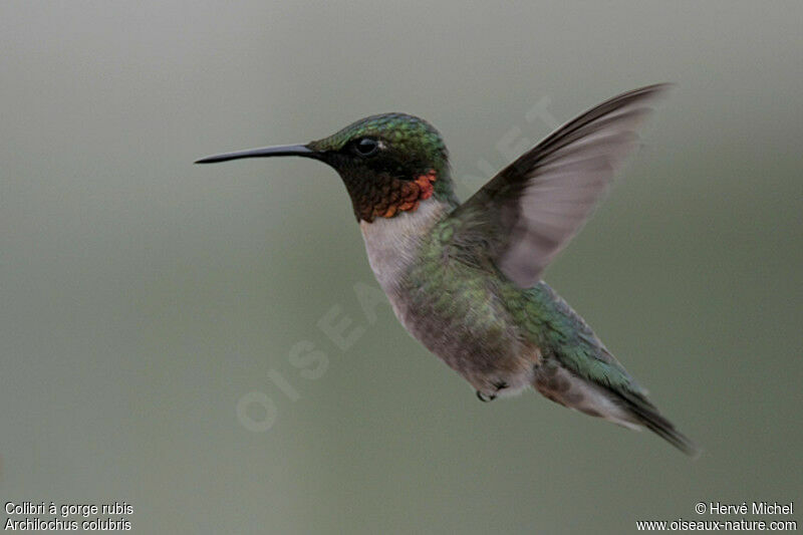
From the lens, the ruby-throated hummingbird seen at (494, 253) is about 8.4 in away.
